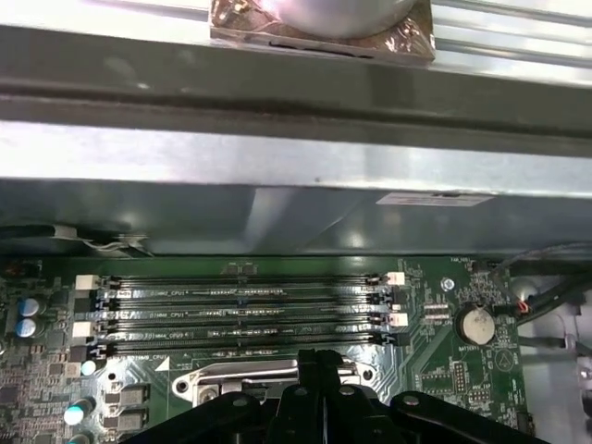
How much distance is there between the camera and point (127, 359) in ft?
0.568

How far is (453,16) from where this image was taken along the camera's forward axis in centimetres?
28.1

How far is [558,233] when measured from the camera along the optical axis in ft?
0.520

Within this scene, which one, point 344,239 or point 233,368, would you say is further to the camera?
point 233,368

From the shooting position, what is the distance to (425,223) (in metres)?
0.132

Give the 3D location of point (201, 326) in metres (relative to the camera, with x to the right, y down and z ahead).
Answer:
(-0.046, 0.050, 0.182)

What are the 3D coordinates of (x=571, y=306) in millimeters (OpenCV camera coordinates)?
(188, 54, 245)

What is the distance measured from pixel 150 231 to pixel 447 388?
175 millimetres

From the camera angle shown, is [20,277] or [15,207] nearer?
[15,207]

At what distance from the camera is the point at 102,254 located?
0.561 feet

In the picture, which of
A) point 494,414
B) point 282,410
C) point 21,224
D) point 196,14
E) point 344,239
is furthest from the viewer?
point 196,14

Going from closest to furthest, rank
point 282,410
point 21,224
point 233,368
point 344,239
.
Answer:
point 282,410 < point 21,224 < point 344,239 < point 233,368

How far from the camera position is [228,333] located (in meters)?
0.183

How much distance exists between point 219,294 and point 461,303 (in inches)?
5.40

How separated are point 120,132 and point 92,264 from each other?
157 mm

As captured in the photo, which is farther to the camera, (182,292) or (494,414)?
(494,414)

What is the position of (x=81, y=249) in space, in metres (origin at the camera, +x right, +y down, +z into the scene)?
(-0.095, 0.010, 0.164)

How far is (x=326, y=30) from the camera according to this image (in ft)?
0.786

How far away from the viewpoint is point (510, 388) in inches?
8.17

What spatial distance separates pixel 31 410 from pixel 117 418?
37mm

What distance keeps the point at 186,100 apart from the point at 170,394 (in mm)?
166

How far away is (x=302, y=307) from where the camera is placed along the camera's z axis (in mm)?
192

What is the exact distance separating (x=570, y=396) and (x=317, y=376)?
0.200m
